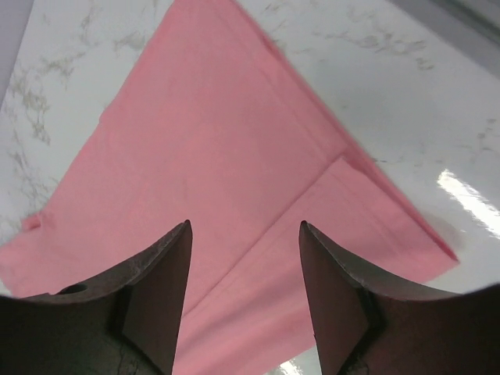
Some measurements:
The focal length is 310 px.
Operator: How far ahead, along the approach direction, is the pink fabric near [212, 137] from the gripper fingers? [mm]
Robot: about 148 mm
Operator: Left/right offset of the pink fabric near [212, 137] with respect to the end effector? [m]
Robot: left 0.031 m
